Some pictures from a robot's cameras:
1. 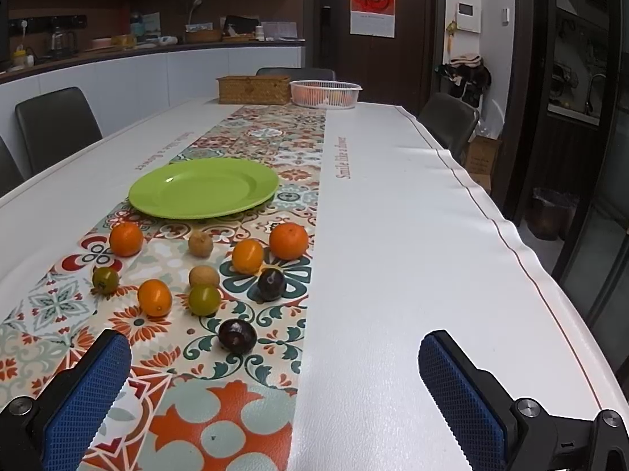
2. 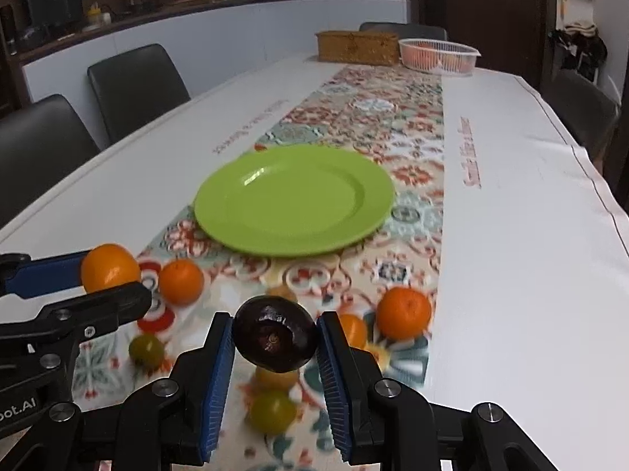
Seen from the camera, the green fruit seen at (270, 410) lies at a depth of 18.9 centimetres.
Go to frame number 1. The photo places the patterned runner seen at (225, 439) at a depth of 19.3 centimetres.
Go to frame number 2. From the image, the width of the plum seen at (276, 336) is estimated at 3.0 centimetres.
